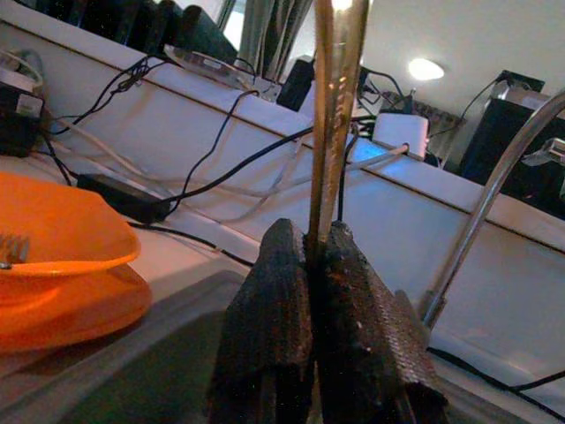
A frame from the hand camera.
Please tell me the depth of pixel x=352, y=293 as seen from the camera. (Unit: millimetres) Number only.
66
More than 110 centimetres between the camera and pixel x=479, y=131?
no
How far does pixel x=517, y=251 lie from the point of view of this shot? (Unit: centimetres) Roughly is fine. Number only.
43
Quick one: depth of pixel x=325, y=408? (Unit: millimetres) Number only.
64
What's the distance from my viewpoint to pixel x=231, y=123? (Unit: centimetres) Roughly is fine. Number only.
51
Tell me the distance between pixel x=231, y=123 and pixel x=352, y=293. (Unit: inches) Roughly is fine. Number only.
18
